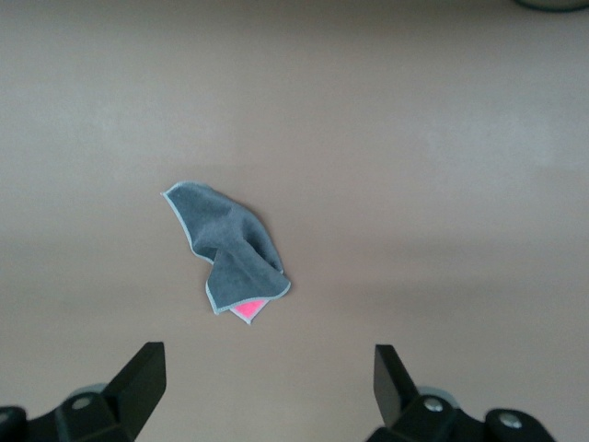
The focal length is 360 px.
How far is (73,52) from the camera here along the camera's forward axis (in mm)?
512

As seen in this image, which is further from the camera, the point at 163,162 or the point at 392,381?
the point at 163,162

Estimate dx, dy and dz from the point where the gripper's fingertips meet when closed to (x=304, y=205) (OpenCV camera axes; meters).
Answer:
(0.022, -0.085, 0.388)

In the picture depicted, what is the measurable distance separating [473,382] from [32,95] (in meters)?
0.832

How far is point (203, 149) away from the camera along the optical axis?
53.6cm

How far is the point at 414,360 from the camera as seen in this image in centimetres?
59.2

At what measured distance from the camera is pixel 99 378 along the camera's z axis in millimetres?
585

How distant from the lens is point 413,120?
21.13 inches

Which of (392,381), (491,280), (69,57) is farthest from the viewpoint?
(491,280)

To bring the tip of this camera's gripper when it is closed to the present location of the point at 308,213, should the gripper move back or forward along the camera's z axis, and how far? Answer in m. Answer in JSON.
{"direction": "forward", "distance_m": 0.390}

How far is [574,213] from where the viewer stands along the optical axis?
563 mm

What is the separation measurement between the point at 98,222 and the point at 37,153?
0.440 feet

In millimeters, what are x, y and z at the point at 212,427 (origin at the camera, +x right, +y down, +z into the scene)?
(-145, 350, 603)

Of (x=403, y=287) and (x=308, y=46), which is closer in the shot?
(x=308, y=46)

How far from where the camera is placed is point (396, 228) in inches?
22.03

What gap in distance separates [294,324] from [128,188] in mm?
337

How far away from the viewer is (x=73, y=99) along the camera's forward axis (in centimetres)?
52.1

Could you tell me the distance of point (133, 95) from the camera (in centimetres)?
52.2

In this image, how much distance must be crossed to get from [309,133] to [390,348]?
0.437 meters

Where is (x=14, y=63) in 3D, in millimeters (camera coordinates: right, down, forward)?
(-410, -230, 512)

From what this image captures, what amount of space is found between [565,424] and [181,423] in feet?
2.177

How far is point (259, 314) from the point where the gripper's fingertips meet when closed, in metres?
0.425

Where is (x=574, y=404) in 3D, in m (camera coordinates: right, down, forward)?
(0.480, 0.315, 0.611)

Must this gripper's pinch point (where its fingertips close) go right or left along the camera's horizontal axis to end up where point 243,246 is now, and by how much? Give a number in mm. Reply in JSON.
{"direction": "left", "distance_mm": 65}

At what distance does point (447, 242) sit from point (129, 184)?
0.504m

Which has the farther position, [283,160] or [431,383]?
[431,383]

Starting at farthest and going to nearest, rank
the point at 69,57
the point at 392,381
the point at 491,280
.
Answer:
the point at 491,280
the point at 69,57
the point at 392,381
